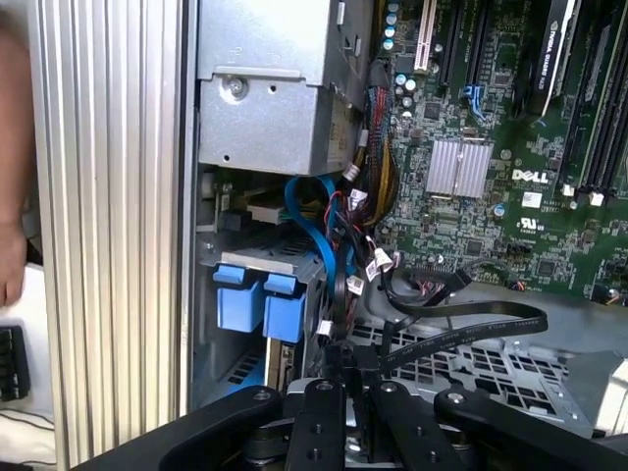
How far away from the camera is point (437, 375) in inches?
11.58

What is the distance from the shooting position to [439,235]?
32.6 cm

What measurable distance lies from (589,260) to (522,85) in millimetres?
153

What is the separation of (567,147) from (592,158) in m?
0.018

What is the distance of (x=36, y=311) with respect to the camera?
618mm

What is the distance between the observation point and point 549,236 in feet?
1.006

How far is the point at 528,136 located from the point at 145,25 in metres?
0.361

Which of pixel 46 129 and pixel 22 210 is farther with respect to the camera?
pixel 22 210

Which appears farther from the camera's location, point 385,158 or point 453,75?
point 453,75

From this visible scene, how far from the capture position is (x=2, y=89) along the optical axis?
1.742 ft

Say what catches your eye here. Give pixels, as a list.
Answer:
- flat black disk wire [465, 336]

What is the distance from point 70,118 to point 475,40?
0.402 meters

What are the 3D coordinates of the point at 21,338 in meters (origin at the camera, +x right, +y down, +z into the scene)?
(-0.484, 0.162, 0.632)

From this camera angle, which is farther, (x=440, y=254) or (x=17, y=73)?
(x=17, y=73)

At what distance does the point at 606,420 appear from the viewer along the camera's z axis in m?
0.247

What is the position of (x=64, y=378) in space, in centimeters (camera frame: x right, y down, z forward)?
(-32.3, 17.9, 49.4)

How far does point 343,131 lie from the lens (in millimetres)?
261

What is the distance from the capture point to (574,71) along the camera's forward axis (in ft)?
0.899
